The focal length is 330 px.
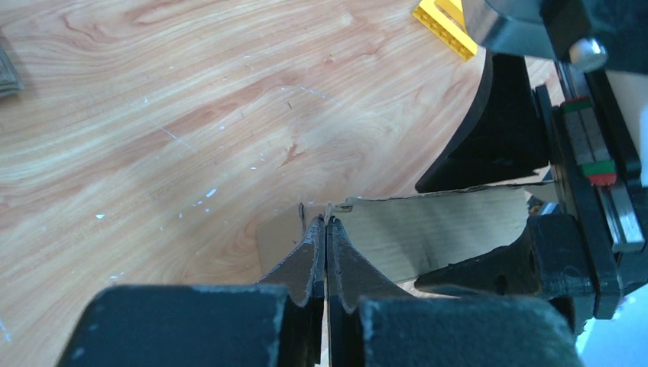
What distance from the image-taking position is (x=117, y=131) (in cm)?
22.8

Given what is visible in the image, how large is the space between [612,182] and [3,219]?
0.292 meters

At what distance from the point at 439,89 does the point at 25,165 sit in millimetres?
382

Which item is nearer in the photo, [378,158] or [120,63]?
[120,63]

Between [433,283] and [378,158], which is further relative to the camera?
[378,158]

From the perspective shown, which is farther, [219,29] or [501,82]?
[219,29]

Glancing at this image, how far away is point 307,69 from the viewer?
31.5 cm

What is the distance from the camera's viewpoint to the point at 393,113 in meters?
0.346

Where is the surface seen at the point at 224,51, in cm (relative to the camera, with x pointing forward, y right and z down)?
(28.2, -9.1, -11.6)

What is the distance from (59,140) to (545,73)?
0.568 metres

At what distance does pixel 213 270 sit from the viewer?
0.230 meters

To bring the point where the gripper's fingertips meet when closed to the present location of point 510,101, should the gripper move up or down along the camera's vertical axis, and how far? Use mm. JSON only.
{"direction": "up", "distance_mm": 56}

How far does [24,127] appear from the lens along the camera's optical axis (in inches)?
8.12

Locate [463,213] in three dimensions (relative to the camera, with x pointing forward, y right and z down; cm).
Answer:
(19.4, 7.9, 1.6)

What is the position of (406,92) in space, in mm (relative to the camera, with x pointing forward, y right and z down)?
(364, 85, -104)

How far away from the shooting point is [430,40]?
0.409 meters

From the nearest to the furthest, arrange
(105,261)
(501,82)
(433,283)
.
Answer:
(501,82), (433,283), (105,261)

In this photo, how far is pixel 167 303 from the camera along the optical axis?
1.29 inches

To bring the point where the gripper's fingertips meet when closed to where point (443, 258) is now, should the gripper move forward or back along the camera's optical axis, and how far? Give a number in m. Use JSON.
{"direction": "forward", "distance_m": 0.038}

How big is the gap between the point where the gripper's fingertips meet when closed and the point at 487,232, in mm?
108

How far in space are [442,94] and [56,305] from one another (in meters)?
0.395

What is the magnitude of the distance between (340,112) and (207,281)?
0.188 m

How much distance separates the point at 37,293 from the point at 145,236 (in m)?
0.061

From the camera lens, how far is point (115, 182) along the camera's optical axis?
21.9cm

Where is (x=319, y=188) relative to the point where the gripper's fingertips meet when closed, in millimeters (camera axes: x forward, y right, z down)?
(134, -7, -16)

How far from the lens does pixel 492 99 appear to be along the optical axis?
5.82 inches

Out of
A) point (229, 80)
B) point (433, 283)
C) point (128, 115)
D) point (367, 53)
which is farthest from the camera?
point (367, 53)
